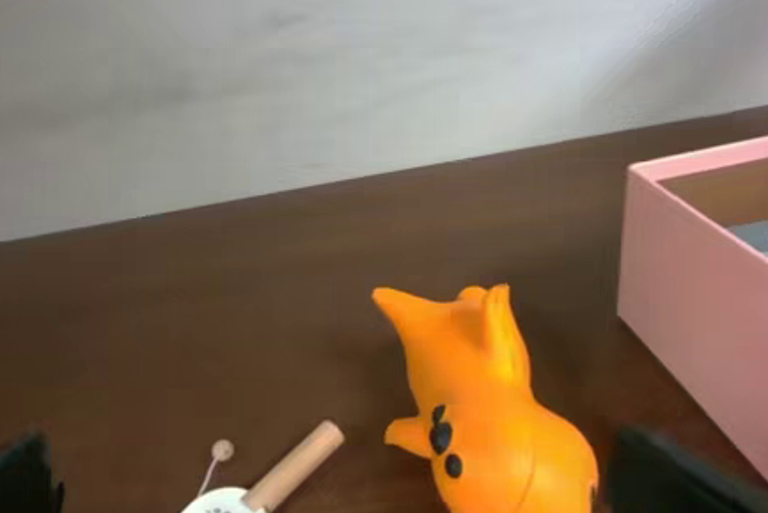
Compared with the fingertips, the orange toy at (509, 457) sits off to the side by 7 cm to the right.
Looking through the camera, the orange toy at (509, 457) is about 21 cm away.
